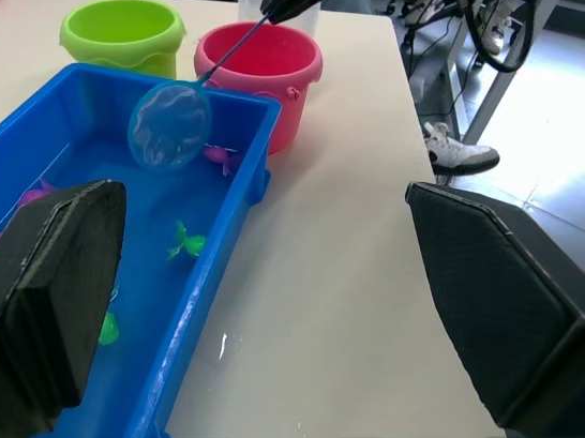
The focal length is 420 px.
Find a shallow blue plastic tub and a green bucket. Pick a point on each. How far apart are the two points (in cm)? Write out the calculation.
Shallow blue plastic tub: at (64, 139), depth ≈ 36.7 cm
Green bucket: at (138, 45), depth ≈ 38.4 cm
Difference in the image plane ≈ 10.8 cm
Depth difference = 38.4 - 36.7 = 1.7 cm
Total distance = √(difference in the image plane² + depth difference²) = √(10.8² + 1.7²) = 10.9 cm
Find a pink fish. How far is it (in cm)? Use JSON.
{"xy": [216, 153], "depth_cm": 37.3}
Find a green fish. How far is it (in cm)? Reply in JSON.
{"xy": [185, 243], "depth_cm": 32.5}
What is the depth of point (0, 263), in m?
0.060
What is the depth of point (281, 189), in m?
0.386
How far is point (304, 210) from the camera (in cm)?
36.9
